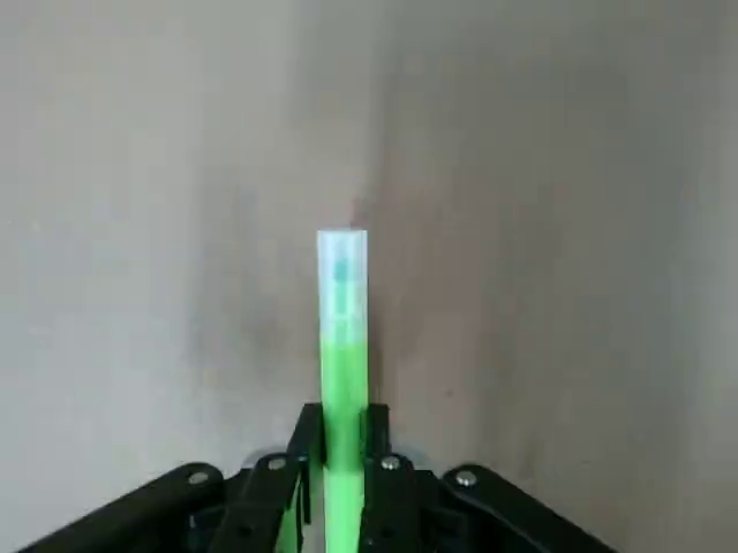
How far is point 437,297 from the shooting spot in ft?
0.63

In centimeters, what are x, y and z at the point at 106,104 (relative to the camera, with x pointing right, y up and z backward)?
(-10.7, 7.2, -17.9)

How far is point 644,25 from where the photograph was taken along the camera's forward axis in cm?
17.5

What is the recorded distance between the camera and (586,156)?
0.18 meters

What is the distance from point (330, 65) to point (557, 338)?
0.489ft

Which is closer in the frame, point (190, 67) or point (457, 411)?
point (190, 67)

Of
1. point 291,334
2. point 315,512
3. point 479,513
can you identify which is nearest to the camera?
point 479,513

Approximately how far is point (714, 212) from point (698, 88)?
51 mm

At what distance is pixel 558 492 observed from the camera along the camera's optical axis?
0.21m

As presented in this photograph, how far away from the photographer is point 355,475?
0.15 metres

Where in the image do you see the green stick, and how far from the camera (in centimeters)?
(343, 347), 14.7 centimeters

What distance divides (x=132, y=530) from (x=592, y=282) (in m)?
0.18

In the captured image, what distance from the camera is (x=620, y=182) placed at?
18.5cm

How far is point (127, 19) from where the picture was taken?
0.17 metres

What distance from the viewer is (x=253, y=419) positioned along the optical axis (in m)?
0.20

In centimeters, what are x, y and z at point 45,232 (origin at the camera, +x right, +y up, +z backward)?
(-13.7, 2.1, -18.7)

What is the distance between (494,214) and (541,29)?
0.07 metres

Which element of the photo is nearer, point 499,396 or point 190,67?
point 190,67
